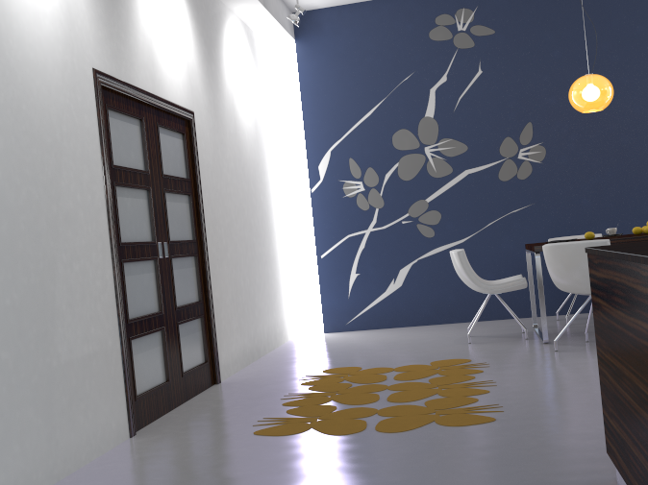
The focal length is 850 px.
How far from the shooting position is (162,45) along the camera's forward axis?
231 inches

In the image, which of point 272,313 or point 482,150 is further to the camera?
point 482,150

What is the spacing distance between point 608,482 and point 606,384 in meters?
0.39

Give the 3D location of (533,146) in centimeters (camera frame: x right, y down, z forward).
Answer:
(214, -98, 888)

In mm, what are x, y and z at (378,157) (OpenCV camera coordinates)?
(576, -902, 9149)

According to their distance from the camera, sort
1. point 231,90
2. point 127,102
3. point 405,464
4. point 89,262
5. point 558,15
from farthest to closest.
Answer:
point 558,15
point 231,90
point 127,102
point 89,262
point 405,464

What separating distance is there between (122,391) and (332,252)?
482 centimetres

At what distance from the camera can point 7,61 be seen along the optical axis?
3759 millimetres

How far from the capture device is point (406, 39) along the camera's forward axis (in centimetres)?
908

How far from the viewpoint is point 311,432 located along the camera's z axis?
173 inches

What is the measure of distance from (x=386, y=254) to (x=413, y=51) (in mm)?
2168

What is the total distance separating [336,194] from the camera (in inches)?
363

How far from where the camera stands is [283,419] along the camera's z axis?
4801 mm

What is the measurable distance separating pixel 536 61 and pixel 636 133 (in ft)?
4.03

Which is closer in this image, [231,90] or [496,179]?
[231,90]

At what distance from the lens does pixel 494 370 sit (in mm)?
5824

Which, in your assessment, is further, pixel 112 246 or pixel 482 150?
pixel 482 150

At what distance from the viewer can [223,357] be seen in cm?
654

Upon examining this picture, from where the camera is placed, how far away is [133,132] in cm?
526

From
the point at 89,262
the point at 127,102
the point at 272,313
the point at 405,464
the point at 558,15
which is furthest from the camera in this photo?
the point at 558,15

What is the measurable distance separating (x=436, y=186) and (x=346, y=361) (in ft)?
9.26

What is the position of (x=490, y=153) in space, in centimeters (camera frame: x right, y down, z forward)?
(172, -93, 895)

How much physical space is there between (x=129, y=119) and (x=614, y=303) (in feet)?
11.3
